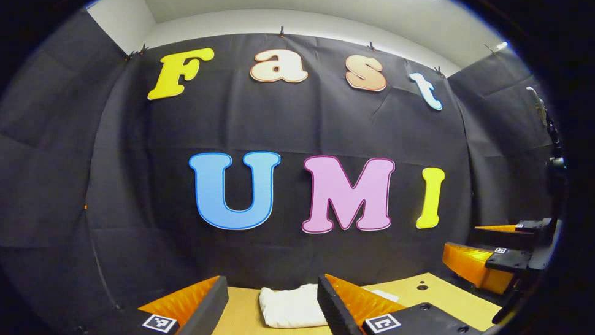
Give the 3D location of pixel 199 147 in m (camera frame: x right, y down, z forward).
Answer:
(-0.365, -0.093, 0.667)

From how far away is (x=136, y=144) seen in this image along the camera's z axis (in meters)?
0.609

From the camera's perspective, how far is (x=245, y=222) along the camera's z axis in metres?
0.659

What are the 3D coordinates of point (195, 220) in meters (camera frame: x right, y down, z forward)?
(-0.387, 0.226, 0.652)

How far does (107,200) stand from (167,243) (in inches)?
13.30

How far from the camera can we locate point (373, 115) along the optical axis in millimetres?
763

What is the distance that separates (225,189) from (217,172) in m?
0.077

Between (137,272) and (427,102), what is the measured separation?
66.26 inches

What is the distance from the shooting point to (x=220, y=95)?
703mm

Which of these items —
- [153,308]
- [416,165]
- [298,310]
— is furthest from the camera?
[416,165]

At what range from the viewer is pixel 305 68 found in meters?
0.781

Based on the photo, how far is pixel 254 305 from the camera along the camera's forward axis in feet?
1.715

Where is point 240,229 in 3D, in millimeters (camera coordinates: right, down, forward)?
(-206, 258, 663)

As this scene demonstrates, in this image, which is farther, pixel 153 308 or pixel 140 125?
pixel 140 125

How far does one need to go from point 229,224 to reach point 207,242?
5.63 inches

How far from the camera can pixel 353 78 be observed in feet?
2.638

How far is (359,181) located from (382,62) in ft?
2.526

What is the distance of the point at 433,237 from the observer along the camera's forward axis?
0.709m

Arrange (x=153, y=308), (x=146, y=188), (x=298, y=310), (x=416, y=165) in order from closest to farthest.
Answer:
(x=153, y=308)
(x=298, y=310)
(x=146, y=188)
(x=416, y=165)

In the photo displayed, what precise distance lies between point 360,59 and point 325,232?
0.953 m

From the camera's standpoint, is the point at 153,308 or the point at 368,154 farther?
the point at 368,154

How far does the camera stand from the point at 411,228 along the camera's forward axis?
70.6cm

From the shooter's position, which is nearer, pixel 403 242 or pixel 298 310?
pixel 298 310
